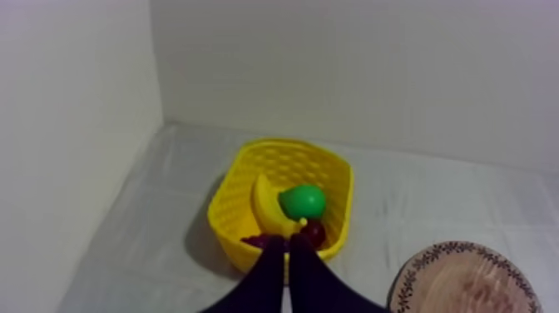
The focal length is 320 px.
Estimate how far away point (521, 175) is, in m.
0.66
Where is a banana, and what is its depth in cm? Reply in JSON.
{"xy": [276, 225], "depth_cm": 52.7}
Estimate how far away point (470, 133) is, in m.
0.67
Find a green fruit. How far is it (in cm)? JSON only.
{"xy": [301, 199], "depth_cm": 52.2}
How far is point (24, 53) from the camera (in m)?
0.29
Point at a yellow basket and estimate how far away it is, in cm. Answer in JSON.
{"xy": [295, 163], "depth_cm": 57.6}
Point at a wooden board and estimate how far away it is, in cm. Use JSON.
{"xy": [458, 278], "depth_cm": 45.9}
